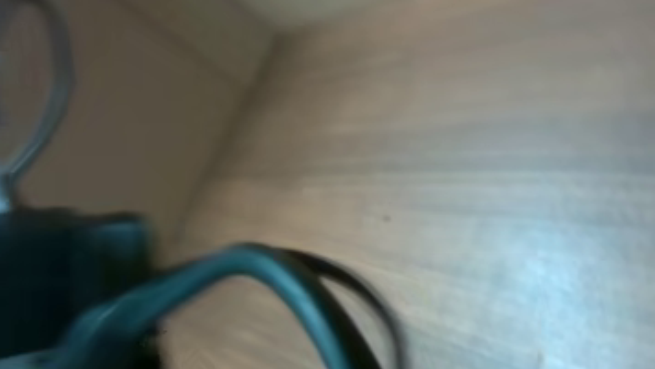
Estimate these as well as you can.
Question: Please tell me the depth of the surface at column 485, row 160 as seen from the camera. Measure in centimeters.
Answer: 51.1 cm

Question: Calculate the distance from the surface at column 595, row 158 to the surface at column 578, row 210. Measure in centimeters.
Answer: 4.2 cm

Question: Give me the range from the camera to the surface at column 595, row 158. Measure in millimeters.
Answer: 419 mm

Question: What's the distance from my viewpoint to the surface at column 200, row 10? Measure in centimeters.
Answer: 98.4 cm

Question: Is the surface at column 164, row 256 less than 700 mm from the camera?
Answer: No

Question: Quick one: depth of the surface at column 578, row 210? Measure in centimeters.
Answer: 40.9 cm

